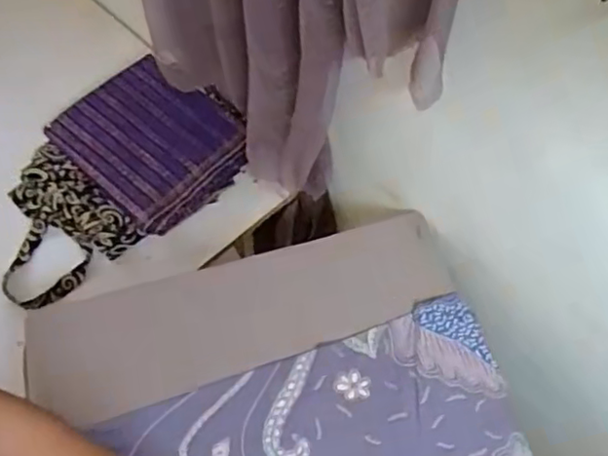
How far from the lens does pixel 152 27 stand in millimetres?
892

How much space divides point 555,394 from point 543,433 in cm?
6.4

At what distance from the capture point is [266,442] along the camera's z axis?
2.021 ft

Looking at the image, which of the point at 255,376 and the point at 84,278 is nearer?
the point at 255,376

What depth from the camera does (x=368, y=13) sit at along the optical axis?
0.511m

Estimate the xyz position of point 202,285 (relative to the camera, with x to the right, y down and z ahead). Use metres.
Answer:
(-0.119, 0.068, 0.732)

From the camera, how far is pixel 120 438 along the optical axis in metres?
0.603

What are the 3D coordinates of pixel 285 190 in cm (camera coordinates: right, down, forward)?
(-2.6, -5.3, 88.9)

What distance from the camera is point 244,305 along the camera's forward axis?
2.473ft

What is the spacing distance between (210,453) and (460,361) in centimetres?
27.5

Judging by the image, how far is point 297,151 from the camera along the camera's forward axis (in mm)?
784

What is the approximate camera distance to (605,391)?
756 millimetres

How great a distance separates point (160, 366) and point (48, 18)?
2.352 ft

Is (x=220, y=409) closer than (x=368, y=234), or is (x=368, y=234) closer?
(x=220, y=409)

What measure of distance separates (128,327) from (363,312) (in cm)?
28.6

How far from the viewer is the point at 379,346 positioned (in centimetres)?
67.2

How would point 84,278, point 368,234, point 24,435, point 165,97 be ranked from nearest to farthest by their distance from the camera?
point 24,435, point 368,234, point 84,278, point 165,97

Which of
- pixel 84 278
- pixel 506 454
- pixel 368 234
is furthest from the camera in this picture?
pixel 84 278

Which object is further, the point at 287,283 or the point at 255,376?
the point at 287,283

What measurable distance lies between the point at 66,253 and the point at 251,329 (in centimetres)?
27.7

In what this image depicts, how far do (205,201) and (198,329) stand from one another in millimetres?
197

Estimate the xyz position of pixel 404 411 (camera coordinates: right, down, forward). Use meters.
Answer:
(0.103, 0.187, 0.636)

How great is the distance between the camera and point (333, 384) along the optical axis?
25.49 inches
